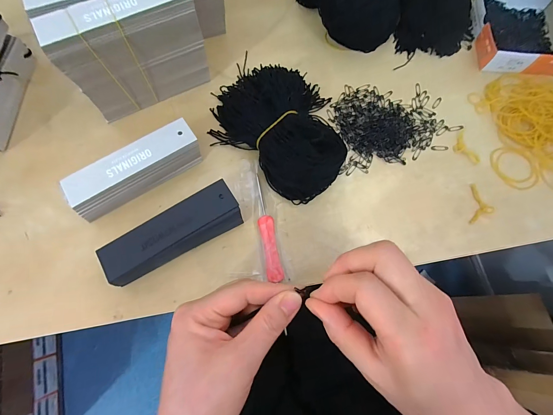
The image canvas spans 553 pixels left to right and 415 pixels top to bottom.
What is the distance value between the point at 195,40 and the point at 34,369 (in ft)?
3.28

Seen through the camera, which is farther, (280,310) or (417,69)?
(417,69)

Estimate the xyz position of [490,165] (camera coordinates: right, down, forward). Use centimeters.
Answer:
(24.2, -4.8, 31.3)

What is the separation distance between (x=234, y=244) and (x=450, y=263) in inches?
38.65

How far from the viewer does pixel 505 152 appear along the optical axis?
31.7 centimetres

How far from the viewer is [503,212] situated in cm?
29.5

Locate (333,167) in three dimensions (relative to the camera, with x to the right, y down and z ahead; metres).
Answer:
(0.055, -0.038, 0.265)

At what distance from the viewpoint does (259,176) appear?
11.70 inches

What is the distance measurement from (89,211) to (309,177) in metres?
0.21

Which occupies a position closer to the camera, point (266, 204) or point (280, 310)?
point (280, 310)

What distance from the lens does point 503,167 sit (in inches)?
12.31

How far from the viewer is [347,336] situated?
0.18m

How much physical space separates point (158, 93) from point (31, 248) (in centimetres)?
20.3

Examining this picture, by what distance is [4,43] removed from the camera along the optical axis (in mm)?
296

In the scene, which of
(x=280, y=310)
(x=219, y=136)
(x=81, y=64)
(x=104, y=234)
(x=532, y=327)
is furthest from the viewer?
(x=532, y=327)

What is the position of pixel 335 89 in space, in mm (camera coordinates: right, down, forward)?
(72, -145, 340)

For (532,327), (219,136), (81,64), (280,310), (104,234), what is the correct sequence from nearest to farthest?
(280,310) < (81,64) < (104,234) < (219,136) < (532,327)

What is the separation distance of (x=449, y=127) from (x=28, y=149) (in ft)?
1.55

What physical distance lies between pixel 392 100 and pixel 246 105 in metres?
0.18

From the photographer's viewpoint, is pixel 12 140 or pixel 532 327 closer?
pixel 12 140

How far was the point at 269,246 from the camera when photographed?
0.27 m

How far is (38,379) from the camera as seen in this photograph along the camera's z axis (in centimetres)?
79.0

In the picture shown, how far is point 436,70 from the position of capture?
0.35 metres
